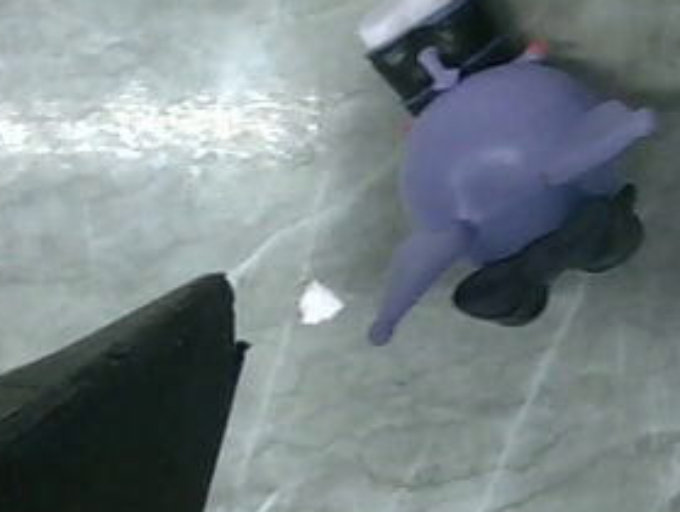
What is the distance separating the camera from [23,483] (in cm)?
9.3

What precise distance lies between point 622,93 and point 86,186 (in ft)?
0.34

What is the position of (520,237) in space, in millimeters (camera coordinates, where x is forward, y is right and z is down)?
(143, 27, -3)

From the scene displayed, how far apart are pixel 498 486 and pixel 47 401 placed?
0.13 meters

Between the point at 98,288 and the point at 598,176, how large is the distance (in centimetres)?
10.9

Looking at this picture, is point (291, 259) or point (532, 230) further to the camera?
point (291, 259)

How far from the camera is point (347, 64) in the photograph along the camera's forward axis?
17.6 centimetres

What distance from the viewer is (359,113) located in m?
0.18

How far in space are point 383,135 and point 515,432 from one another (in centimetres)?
6.9

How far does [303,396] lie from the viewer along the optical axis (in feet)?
0.68

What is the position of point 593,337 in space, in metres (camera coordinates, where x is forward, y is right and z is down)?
(0.188, 0.050, 0.016)

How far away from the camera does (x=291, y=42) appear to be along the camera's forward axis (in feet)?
0.58

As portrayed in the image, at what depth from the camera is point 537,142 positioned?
0.453ft

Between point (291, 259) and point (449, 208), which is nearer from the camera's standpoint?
point (449, 208)

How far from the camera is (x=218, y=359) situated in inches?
5.78

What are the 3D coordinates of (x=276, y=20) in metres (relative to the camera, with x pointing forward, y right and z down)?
(0.175, -0.011, -0.042)

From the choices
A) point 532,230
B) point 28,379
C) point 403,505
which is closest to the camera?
point 28,379

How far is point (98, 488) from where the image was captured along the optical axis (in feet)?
0.36

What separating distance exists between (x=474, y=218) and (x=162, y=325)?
1.87 inches

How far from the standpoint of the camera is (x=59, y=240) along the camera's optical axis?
0.20 meters

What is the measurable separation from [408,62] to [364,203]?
0.121 feet

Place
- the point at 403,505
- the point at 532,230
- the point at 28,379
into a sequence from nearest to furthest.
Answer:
1. the point at 28,379
2. the point at 532,230
3. the point at 403,505

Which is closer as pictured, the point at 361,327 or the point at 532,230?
the point at 532,230
